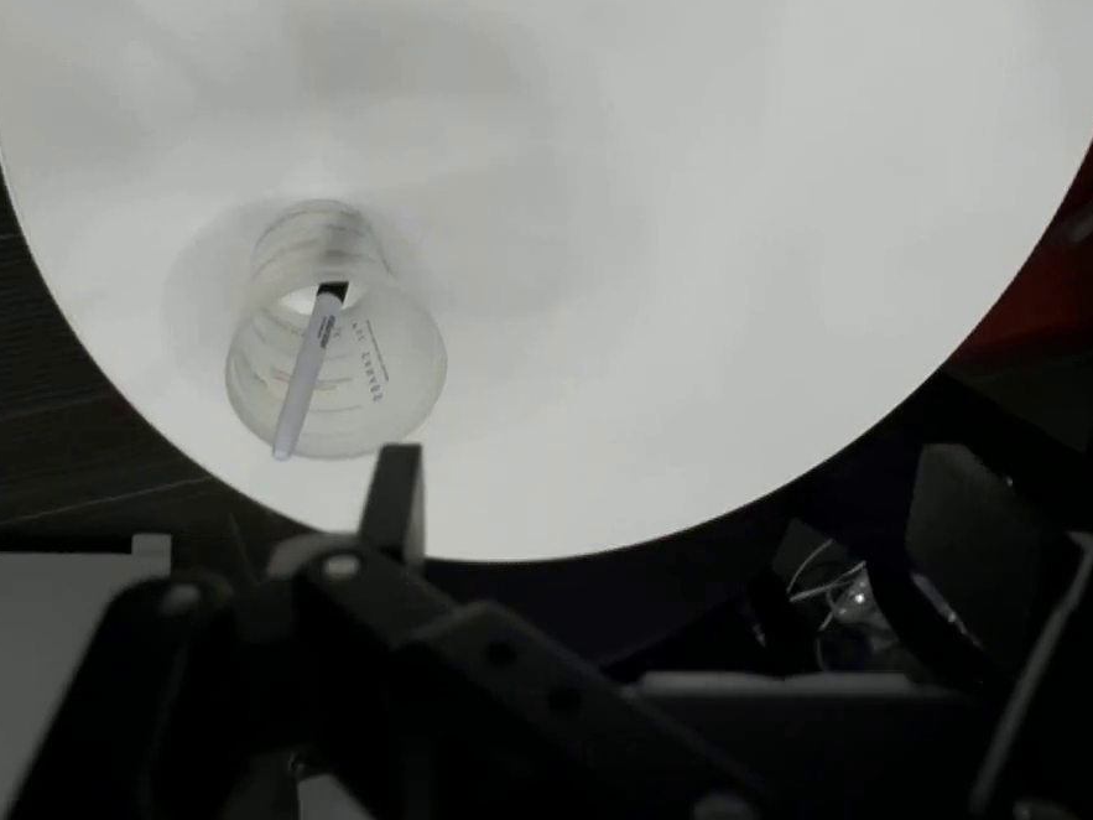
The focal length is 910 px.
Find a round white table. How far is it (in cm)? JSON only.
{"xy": [686, 237], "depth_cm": 51.8}
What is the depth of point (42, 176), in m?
0.416
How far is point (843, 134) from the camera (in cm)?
50.5
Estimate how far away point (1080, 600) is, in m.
0.104
